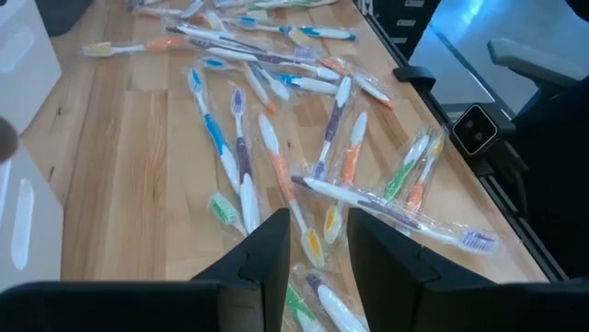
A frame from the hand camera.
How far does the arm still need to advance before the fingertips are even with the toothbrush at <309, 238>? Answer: Approximately 11.0 centimeters.
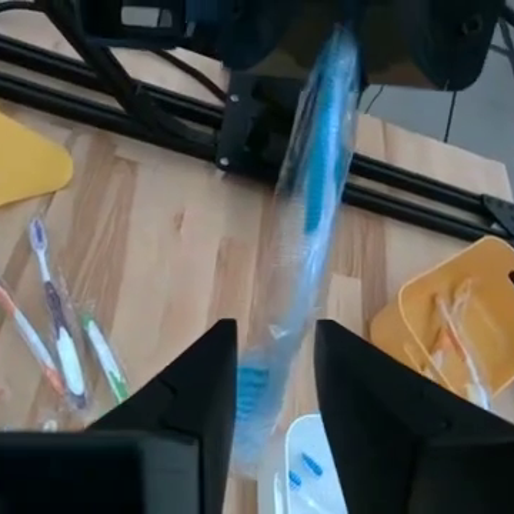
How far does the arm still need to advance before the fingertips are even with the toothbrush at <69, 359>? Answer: Approximately 24.2 centimeters.
